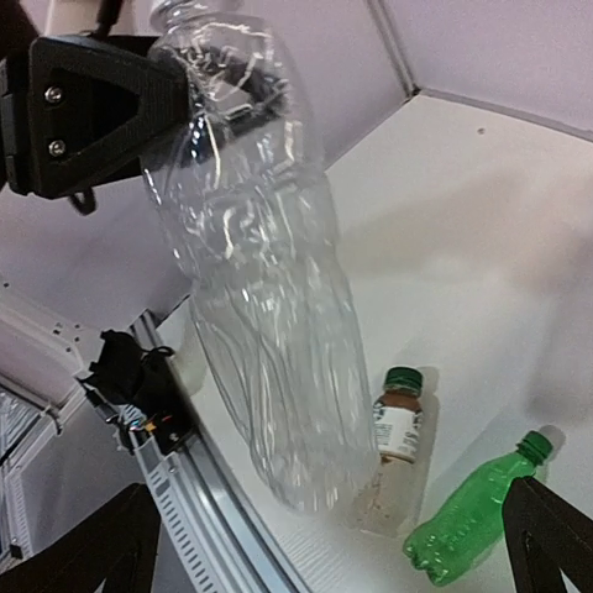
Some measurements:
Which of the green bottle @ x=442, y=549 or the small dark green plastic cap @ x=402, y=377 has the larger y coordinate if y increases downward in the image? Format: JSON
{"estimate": "the green bottle"}

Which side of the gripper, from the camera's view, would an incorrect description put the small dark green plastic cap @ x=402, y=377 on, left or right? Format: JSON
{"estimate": "left"}

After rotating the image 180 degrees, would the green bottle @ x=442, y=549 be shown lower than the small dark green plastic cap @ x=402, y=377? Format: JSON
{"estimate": "no"}

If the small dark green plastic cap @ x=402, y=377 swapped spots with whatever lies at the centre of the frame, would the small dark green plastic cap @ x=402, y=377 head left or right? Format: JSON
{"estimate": "left"}

